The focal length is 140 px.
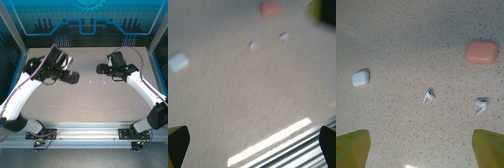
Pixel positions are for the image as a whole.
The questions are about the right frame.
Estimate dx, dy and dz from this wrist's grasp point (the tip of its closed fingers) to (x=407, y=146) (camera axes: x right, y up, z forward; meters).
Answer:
(-0.031, -0.113, 0.230)

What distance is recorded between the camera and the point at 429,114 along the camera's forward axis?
31.4cm

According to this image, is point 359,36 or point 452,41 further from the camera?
point 359,36

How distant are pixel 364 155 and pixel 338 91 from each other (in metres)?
0.449

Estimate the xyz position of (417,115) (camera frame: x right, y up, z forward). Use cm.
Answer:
(-0.5, -7.6, 32.5)

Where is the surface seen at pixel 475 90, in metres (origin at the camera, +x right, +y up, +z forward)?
(0.113, -0.014, 0.282)

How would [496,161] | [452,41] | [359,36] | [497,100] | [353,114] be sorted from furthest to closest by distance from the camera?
1. [359,36]
2. [353,114]
3. [452,41]
4. [497,100]
5. [496,161]

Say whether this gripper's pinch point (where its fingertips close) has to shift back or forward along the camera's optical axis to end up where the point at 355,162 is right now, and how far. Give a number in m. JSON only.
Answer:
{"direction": "back", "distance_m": 0.019}

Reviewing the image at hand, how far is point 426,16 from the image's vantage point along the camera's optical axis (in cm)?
36.5

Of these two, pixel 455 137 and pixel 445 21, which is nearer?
pixel 455 137

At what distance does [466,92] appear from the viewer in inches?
11.35

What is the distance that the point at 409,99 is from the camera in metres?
0.342

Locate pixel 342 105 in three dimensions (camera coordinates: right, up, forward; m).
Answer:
(-0.256, -0.072, 0.443)

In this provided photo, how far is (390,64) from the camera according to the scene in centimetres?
38.7

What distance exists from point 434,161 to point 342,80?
387 millimetres

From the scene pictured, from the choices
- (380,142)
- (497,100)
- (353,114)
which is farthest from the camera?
(353,114)

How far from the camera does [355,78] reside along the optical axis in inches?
16.10

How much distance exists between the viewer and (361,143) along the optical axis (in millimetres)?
81

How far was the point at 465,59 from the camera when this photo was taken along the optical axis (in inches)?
11.88

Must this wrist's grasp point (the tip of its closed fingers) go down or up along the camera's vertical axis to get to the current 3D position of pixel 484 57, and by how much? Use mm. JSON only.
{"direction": "up", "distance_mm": 88}

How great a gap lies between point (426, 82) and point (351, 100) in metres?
0.255

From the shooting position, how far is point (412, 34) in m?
0.374

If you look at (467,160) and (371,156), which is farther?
(371,156)

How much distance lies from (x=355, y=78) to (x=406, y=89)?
0.171 metres

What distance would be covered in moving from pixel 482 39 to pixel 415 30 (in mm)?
172

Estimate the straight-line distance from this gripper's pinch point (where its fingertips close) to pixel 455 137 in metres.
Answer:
0.216

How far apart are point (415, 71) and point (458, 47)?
0.380 feet
